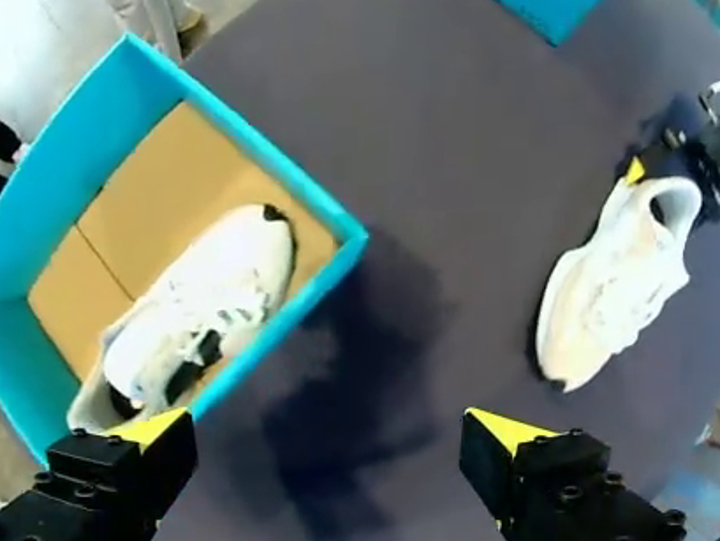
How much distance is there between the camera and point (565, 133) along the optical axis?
40.0 centimetres

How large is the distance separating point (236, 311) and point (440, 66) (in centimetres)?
36.2

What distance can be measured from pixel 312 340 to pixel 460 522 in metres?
0.30

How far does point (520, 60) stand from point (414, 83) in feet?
0.52

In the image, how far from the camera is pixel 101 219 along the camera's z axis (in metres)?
0.37

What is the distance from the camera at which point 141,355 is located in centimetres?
25.4

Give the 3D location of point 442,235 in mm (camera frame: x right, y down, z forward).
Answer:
(88, -37, 390)

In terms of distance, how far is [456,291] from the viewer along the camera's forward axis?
0.39 meters

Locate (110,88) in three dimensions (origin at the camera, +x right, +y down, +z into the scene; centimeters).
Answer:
(-24.2, -18.2, 27.4)

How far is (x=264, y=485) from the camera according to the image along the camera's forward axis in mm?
373

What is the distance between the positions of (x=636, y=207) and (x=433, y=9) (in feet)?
1.15

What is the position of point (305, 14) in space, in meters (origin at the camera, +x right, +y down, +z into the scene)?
(-0.063, -0.330, 0.395)

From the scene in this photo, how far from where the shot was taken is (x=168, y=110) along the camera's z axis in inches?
14.68

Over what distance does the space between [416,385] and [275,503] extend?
220 millimetres

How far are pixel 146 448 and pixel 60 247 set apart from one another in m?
0.45

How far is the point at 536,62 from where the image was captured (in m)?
0.40

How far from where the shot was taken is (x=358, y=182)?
0.39 metres

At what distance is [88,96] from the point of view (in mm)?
257
